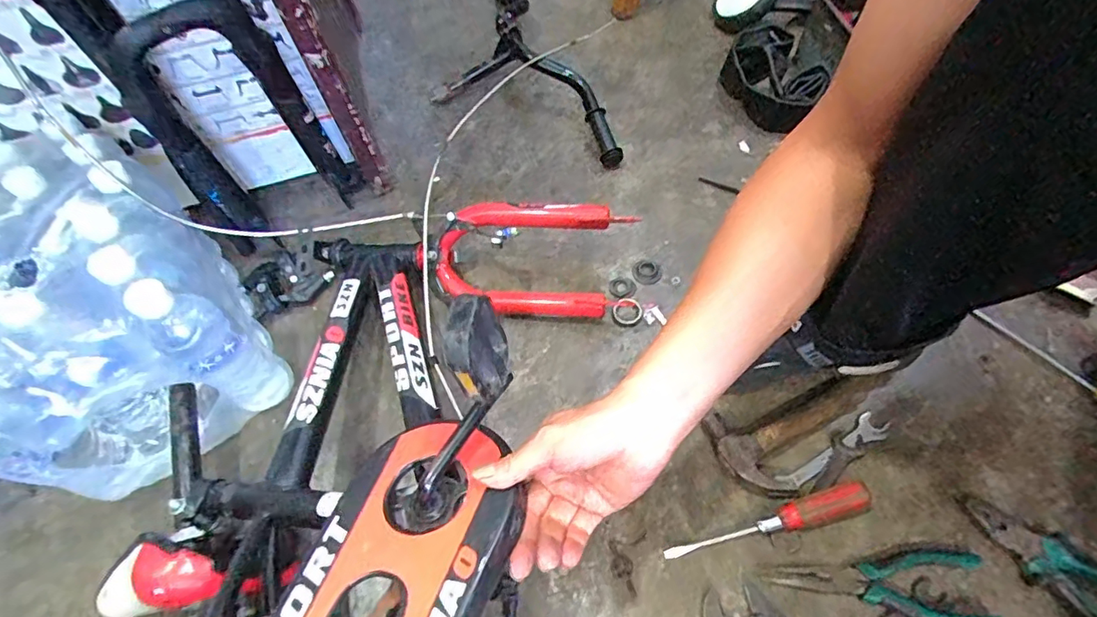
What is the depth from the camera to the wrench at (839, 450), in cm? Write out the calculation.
Edges: (794, 490), (888, 422)
True span parallel to the image plane ≈ 12.5 cm
Apparent span = sqrt((888 - 794)^2 + (490 - 422)^2) = 116 px
Focal length ≈ 530 px
Depth = focal length * true span / apparent span = 530 * 12.5 / 116 = 57.1 cm
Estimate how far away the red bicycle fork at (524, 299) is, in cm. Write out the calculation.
Edges: (449, 218), (637, 221)
True span parallel to the image plane ≈ 23.3 cm
Apparent span = sqrt((637 - 449)^2 + (221 - 218)^2) = 188 px
Depth = focal length * true span / apparent span = 530 * 23.3 / 188 = 65.7 cm
